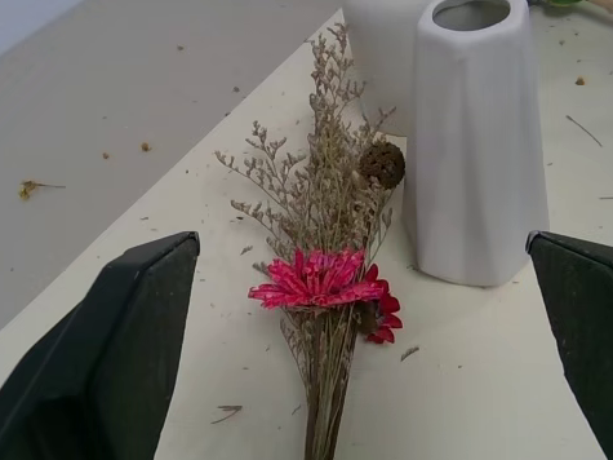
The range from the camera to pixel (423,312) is 11 in.
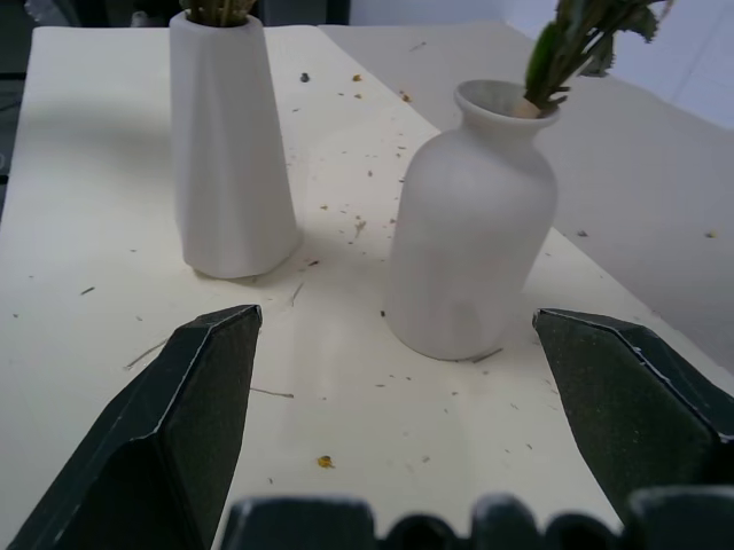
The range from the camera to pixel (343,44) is 27 in.
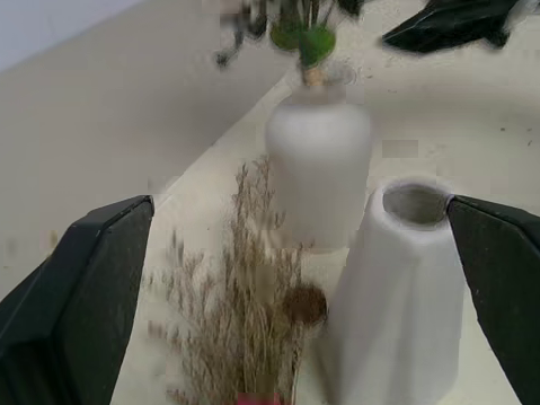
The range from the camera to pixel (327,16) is 10 in.
